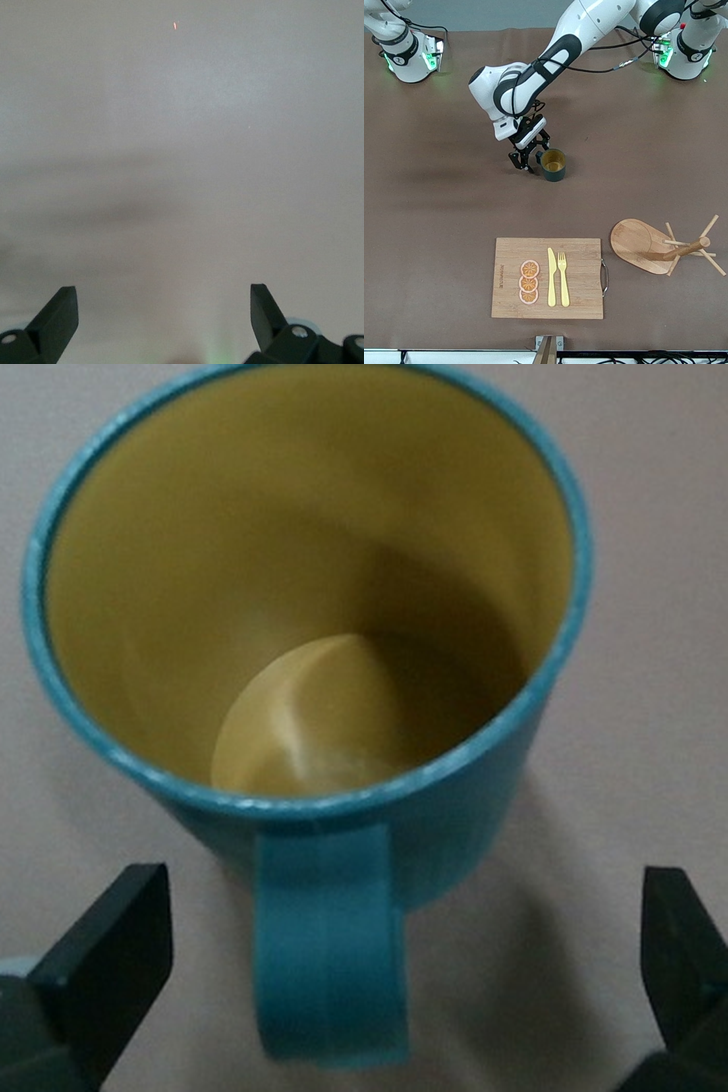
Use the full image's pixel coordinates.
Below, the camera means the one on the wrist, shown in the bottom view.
[request] How far away from the fingertips is the handle seen at (330, 962)?
[reply] About 6.3 cm.
